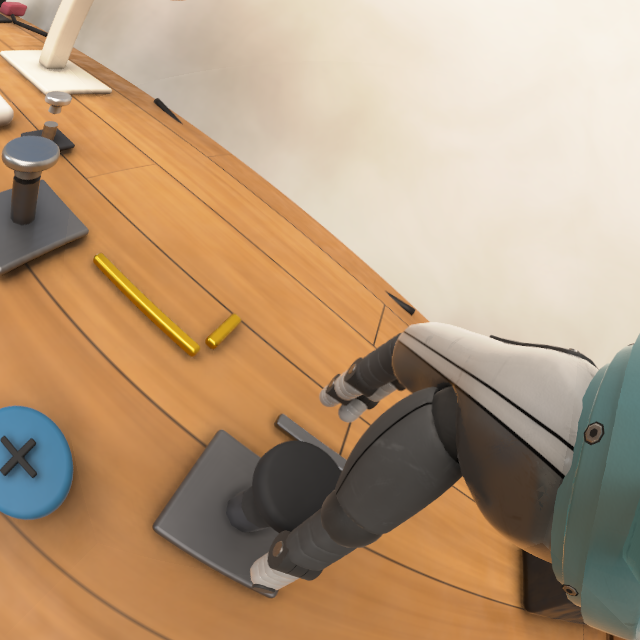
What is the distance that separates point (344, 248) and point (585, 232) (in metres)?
0.611

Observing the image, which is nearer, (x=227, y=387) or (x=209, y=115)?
(x=227, y=387)

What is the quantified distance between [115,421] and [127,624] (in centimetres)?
13.1

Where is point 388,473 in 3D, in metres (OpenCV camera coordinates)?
(0.018, 0.040, 0.078)

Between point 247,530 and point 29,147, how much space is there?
0.317 meters

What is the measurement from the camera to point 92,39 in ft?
2.176

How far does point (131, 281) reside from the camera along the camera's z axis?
0.259 metres

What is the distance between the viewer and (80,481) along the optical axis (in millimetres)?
142

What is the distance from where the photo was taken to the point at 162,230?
0.325 m

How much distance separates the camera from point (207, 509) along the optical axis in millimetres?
171

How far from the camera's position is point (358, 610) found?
183 millimetres

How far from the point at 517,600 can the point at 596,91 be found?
0.989m

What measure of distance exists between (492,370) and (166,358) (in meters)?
0.234

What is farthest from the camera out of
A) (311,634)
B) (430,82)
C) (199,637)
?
(430,82)

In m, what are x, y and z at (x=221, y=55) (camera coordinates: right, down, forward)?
(-0.260, -0.697, 0.645)

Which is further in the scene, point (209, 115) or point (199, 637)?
point (209, 115)

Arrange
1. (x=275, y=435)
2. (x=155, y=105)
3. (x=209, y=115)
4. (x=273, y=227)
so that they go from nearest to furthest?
(x=275, y=435) → (x=273, y=227) → (x=155, y=105) → (x=209, y=115)

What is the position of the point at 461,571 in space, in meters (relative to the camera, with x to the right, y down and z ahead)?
(0.154, 0.274, 0.262)

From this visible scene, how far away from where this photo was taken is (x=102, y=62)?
0.707 m

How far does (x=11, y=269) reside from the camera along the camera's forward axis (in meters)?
0.173

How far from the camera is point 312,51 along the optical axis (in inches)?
23.52

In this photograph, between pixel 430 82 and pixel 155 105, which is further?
pixel 430 82

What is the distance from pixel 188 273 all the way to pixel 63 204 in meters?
0.151
